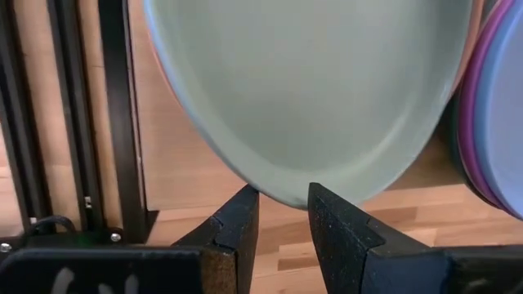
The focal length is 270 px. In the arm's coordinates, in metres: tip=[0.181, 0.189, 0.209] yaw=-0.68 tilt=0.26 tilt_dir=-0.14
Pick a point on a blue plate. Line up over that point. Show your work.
Blue plate: at (498, 109)
Spot straight below the gripper: (286, 193)
Error right in the image: about 0.137 m
Error up in the image: about 0.031 m
Image right, in the arm's axes = (cos(yaw), sin(yaw)) = (cos(-0.68), sin(-0.68)) = (0.778, -0.629)
Image up, in the arm's axes = (-sin(yaw), cos(yaw)) = (0.629, 0.778)
Move = error right * image right + error up * image up = 0.137 * (0.778, -0.629) + 0.031 * (0.629, 0.778) = (0.126, -0.062) m
Target = tip + move = (0.181, 0.189) + (0.126, -0.062) = (0.307, 0.127) m
Distance to move = sqrt(0.126^2 + (-0.062)^2) = 0.140 m
Lined up before moving (within 0.02 m)? 0.140 >= 0.02, so no
